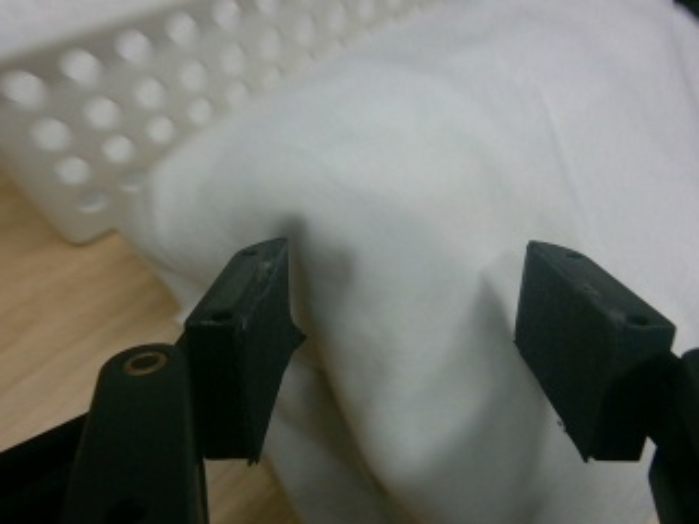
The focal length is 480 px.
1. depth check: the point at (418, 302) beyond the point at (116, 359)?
Yep.
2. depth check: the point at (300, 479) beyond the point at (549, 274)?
Yep.
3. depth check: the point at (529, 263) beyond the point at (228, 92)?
Nope.
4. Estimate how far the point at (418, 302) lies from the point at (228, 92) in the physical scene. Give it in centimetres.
I'd say 11.0 centimeters.
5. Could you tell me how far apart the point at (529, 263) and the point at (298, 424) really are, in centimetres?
Estimated: 8.2 centimeters.
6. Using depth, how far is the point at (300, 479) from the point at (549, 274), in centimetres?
Around 9.4 centimeters, point to point.
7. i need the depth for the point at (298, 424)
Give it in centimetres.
14.0 centimeters, roughly.
